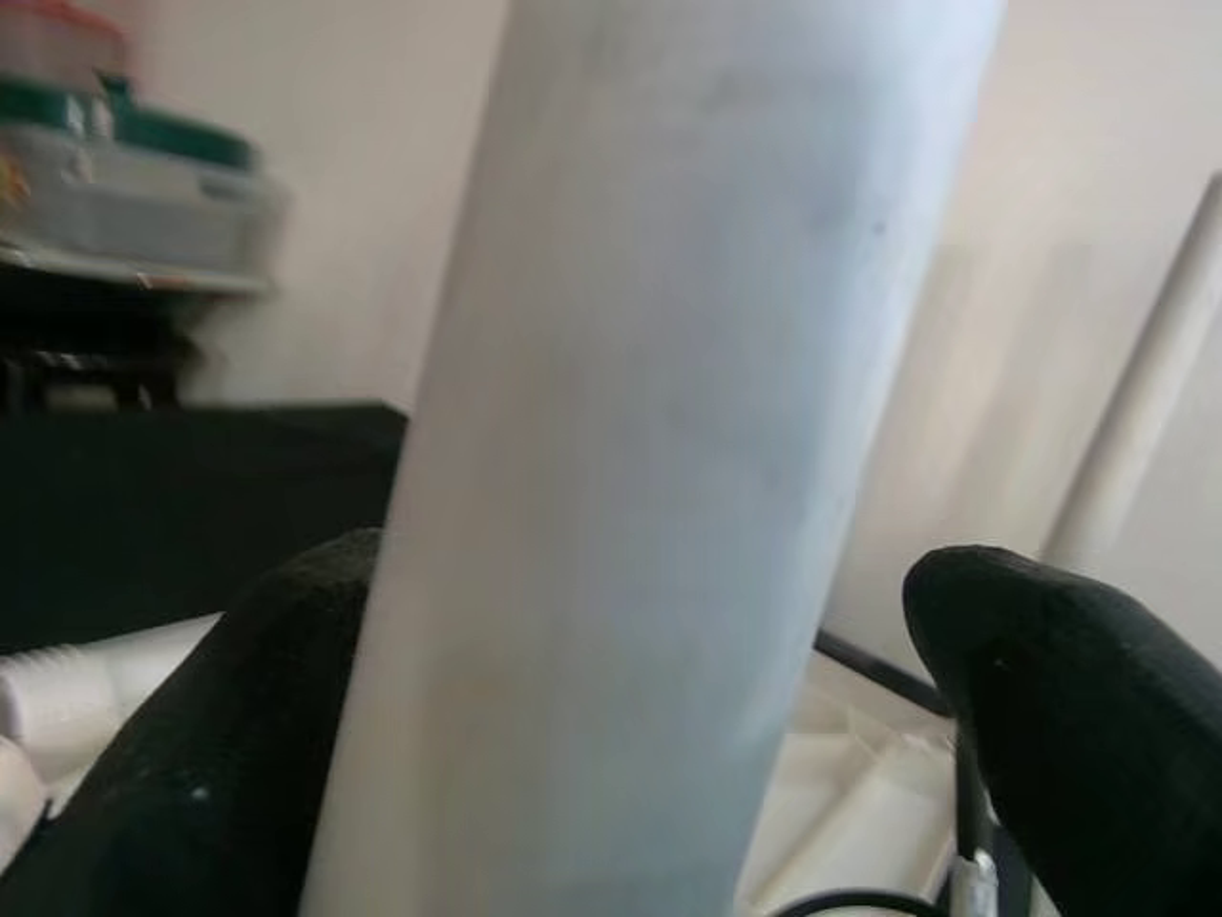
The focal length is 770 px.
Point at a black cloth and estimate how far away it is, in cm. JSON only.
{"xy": [239, 707], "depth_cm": 6.2}
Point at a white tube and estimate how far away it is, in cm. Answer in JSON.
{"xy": [711, 182], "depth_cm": 5.1}
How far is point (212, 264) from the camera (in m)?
0.982
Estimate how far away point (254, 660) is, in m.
0.065
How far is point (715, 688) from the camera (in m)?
0.058
